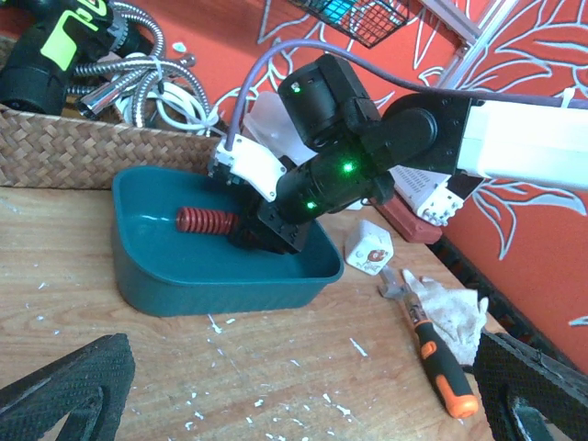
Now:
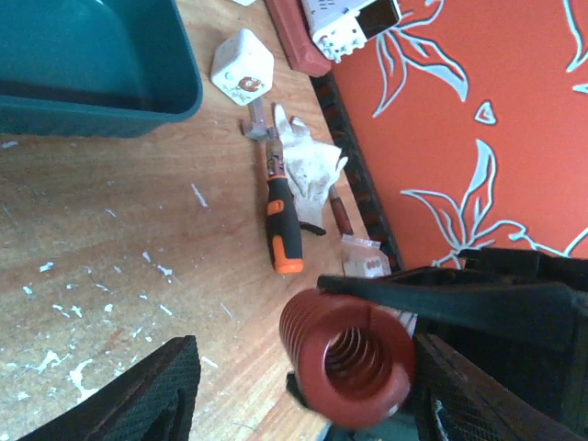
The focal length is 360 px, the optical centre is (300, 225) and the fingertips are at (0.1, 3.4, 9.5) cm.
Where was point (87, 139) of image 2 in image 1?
[272, 312]
